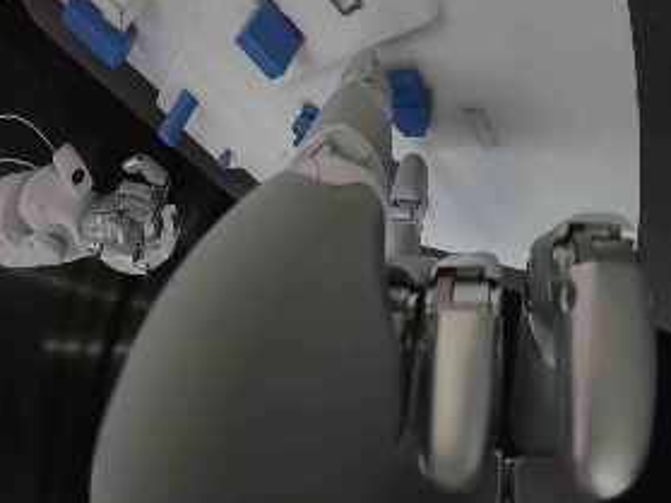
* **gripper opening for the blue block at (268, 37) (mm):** 22
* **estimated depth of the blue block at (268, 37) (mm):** 123
